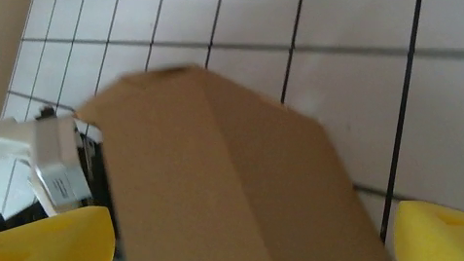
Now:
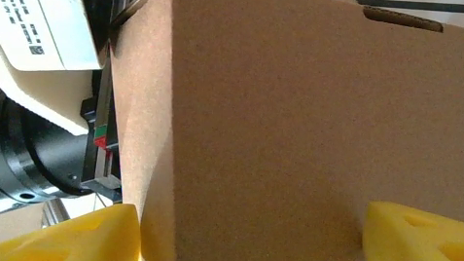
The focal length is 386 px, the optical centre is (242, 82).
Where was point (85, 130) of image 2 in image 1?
hidden
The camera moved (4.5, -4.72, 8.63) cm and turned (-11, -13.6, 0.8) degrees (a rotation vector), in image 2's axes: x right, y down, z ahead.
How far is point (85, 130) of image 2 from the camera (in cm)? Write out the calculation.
Same point in image 1: hidden, so can't triangulate
Depth by eye ~ 14.3 cm
